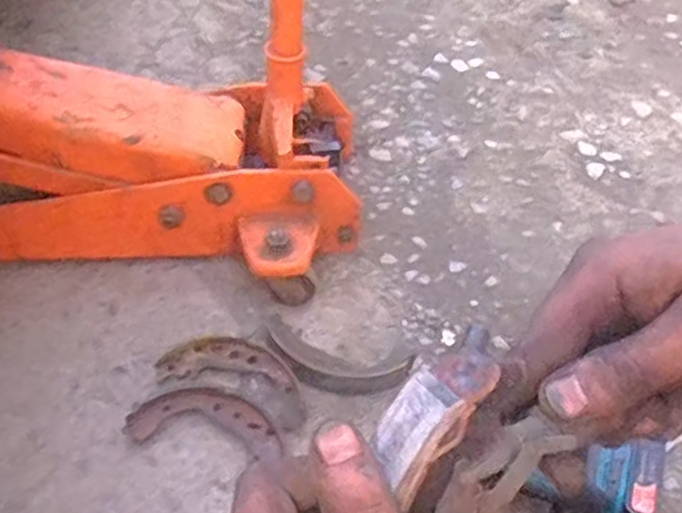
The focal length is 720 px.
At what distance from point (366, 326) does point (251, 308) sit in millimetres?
140

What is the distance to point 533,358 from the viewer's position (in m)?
0.260

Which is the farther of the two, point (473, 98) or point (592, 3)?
point (592, 3)

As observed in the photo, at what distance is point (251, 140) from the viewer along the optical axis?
92.1 centimetres

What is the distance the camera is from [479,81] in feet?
3.889

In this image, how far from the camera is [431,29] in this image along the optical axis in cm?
127.6

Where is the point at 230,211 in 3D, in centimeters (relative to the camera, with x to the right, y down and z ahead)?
(-12.8, -5.2, 83.0)

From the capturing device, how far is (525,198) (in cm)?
100.4

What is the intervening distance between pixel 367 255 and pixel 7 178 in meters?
0.440

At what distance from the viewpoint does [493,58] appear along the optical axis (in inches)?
48.11

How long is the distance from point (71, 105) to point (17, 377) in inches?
12.13

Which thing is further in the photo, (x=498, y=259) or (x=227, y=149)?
(x=498, y=259)

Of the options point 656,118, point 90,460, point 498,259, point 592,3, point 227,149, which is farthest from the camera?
point 592,3

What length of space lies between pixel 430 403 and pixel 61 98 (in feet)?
2.257

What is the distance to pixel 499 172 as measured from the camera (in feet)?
3.392

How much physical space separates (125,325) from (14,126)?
25.3cm

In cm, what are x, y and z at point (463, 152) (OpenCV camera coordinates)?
(18.2, -15.4, 105.8)

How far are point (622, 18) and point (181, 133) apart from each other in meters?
0.872

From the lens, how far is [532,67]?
3.952 feet

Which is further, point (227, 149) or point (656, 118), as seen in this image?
point (656, 118)

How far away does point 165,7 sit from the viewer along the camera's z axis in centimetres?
132.7

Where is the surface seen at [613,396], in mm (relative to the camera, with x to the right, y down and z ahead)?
(93, 48, 245)

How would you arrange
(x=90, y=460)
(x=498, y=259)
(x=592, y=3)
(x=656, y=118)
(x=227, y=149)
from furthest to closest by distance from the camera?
(x=592, y=3), (x=656, y=118), (x=498, y=259), (x=227, y=149), (x=90, y=460)
